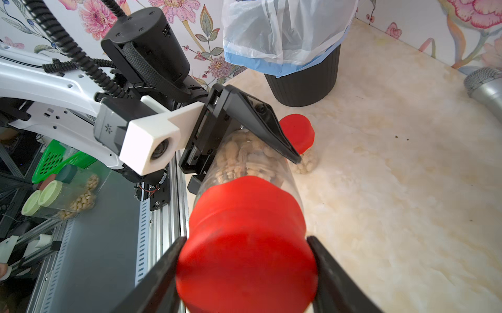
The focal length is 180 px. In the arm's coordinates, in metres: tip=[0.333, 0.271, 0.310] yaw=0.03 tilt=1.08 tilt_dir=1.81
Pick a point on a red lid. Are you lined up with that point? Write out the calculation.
Red lid: at (246, 268)
Going straight down, the gripper lands at: (246, 249)
Offset right in the picture ≈ 0.009 m
Offset up in the picture ≈ -0.008 m
Picture right, in the arm's axes = (cos(yaw), sin(yaw)) = (cos(0.03), sin(0.03)) = (1.000, 0.030)
Picture up, in the arm's axes = (-sin(yaw), cos(yaw)) = (-0.030, 1.000)
Move = offset right * picture right + offset up * picture up = 0.009 * (1.000, 0.030) + (-0.008) * (-0.030, 1.000) = (0.009, -0.008) m
Target = tip + move = (0.333, 0.271) + (0.009, -0.008) = (0.342, 0.263) m
Distance to move = sqrt(0.009^2 + (-0.008)^2) = 0.012 m
Lined up (within 0.02 m)? 0.012 < 0.02, so yes
